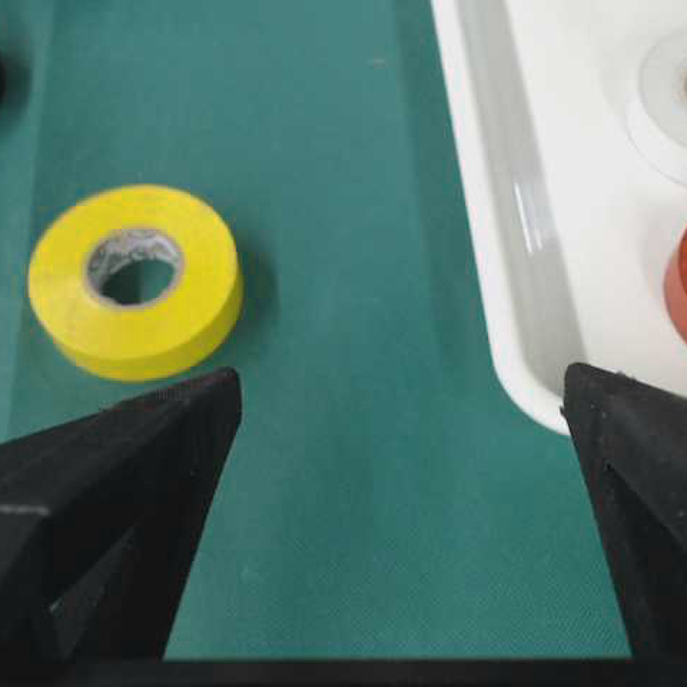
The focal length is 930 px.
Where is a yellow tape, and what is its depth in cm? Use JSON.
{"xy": [153, 339], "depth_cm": 31.7}
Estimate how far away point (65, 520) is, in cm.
9.4
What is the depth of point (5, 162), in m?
0.372
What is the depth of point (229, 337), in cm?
34.0
